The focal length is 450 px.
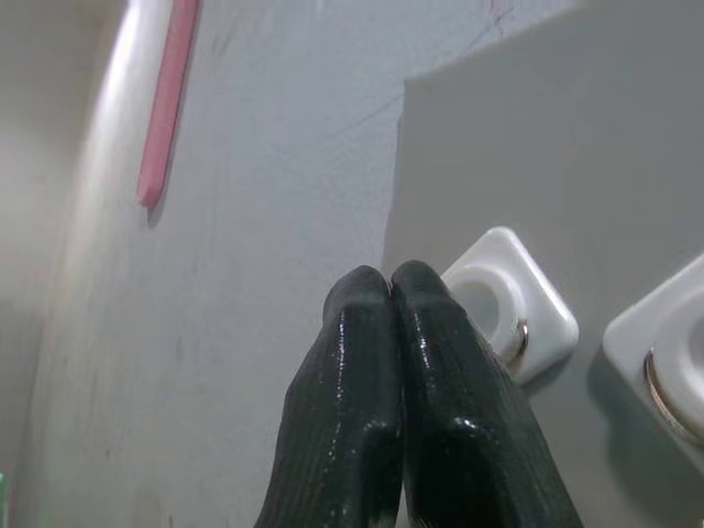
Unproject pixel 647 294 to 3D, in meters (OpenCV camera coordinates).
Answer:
(0.060, 0.006, 0.090)

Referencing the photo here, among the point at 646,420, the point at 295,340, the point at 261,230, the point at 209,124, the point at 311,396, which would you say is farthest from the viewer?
the point at 209,124

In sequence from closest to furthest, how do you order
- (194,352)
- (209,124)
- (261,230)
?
(261,230)
(194,352)
(209,124)

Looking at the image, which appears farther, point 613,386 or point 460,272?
point 460,272

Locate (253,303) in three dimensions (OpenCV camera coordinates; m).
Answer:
(-0.054, 0.022, 0.243)

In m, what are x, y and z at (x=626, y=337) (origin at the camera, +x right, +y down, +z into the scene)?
(0.056, 0.015, 0.091)

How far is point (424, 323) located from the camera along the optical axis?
7.1cm

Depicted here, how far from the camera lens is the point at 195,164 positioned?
1.236ft

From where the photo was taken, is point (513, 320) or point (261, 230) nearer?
point (513, 320)

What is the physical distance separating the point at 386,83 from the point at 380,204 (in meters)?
0.051

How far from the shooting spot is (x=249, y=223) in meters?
0.264

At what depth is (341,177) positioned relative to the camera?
194mm

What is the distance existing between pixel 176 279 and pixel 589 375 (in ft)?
1.085

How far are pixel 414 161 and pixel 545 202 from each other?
0.056 metres

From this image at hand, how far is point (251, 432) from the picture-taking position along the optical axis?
0.723 ft

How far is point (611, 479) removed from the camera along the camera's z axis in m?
0.091

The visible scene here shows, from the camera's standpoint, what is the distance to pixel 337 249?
0.616 ft

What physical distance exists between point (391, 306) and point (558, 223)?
2.11 inches

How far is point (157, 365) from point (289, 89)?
25.0 cm

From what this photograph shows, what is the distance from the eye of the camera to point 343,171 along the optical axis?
193mm

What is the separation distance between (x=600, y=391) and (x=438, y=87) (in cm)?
10.8

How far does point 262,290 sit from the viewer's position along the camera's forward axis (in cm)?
23.7

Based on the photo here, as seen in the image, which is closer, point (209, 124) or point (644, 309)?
point (644, 309)
